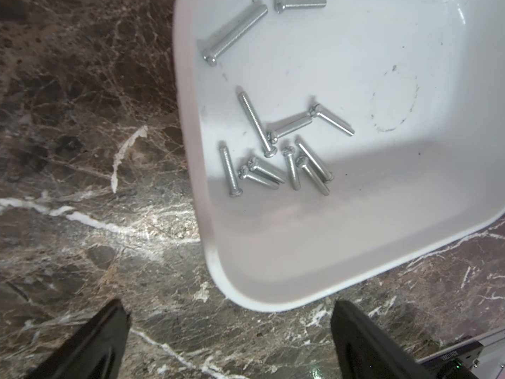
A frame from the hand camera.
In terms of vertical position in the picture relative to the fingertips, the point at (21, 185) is further up.
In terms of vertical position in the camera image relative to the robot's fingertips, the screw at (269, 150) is further up.
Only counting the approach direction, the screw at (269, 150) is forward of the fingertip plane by 84 millimeters.
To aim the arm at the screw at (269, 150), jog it 26 millimeters right and 33 millimeters up.
